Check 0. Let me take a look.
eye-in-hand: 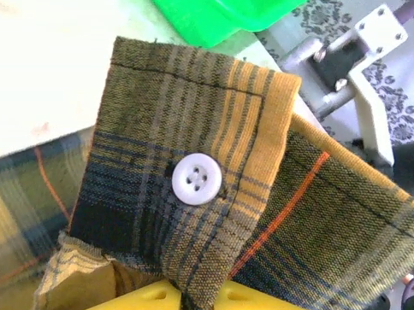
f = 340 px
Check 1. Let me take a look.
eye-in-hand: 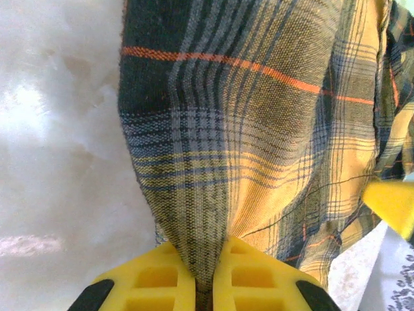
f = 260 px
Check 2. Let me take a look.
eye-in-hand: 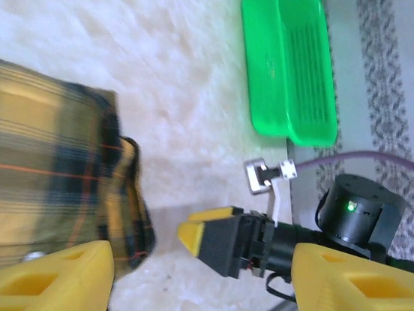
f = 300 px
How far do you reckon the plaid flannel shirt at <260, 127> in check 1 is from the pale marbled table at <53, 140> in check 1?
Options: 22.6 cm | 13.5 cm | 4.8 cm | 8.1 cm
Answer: 8.1 cm
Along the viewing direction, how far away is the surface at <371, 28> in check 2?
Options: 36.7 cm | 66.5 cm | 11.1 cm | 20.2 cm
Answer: 66.5 cm
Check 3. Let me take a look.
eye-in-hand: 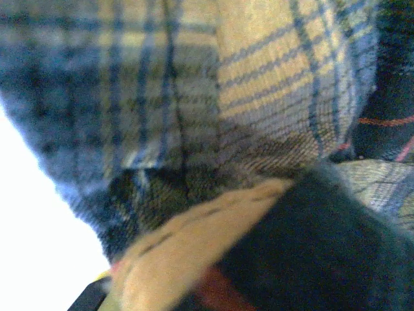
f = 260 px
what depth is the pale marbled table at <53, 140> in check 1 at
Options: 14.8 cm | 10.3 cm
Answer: 10.3 cm
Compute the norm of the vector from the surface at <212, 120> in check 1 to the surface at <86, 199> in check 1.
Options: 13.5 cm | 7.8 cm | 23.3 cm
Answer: 7.8 cm
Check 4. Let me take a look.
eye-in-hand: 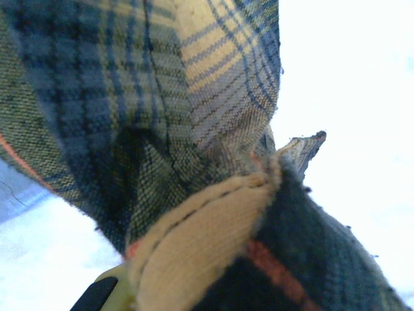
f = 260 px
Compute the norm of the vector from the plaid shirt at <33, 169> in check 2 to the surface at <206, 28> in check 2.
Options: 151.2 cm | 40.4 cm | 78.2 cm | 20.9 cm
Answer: 40.4 cm
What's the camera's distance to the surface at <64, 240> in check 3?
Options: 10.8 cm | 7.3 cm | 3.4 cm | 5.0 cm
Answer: 10.8 cm
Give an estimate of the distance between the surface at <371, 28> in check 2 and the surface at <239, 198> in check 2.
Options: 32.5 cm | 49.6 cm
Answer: 49.6 cm
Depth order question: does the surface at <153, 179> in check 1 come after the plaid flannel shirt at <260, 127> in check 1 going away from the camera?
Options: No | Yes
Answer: No
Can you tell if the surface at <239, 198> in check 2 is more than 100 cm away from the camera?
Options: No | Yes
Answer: No
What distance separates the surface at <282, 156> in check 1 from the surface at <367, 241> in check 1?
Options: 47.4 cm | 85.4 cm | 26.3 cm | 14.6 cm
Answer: 47.4 cm
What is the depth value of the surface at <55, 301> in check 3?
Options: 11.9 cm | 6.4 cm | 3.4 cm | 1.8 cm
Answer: 11.9 cm
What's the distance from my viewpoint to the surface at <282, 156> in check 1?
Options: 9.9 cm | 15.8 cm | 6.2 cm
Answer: 9.9 cm
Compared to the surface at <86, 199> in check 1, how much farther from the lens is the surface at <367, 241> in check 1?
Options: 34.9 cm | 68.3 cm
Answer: 34.9 cm
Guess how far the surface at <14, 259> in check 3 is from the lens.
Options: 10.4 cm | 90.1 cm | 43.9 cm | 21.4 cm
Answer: 10.4 cm
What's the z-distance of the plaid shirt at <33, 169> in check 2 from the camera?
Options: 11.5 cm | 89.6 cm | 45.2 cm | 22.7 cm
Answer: 22.7 cm
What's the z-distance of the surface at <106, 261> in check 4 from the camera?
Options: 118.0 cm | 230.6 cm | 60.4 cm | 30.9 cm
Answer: 30.9 cm
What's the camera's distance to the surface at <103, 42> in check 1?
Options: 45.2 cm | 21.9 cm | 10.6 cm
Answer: 10.6 cm
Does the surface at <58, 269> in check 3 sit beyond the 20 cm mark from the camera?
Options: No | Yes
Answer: No
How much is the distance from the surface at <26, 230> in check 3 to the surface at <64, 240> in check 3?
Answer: 1.5 cm
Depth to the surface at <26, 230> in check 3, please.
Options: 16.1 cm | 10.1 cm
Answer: 10.1 cm
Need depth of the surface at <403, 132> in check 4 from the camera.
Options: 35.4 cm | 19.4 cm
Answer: 35.4 cm
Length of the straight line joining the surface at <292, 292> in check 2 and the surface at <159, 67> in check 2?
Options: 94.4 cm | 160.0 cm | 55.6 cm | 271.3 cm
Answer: 55.6 cm
